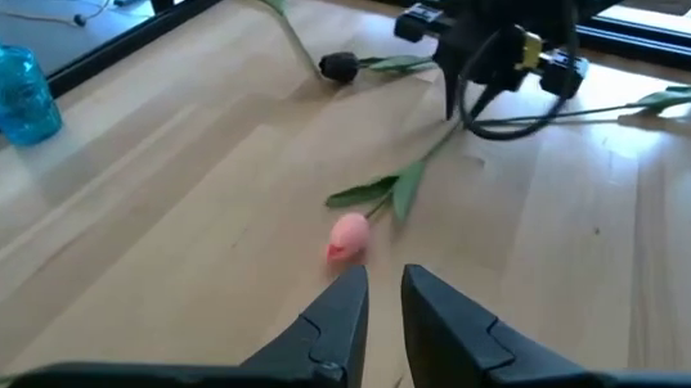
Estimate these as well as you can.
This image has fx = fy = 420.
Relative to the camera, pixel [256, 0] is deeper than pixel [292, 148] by 24.5 cm.
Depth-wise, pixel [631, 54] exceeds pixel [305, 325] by 52.4 cm.
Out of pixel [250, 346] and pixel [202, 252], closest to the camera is pixel [250, 346].
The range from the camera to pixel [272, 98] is 49.8 cm.
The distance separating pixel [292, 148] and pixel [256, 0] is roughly 37.2 cm.
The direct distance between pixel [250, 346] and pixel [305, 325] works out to 24.4 cm.
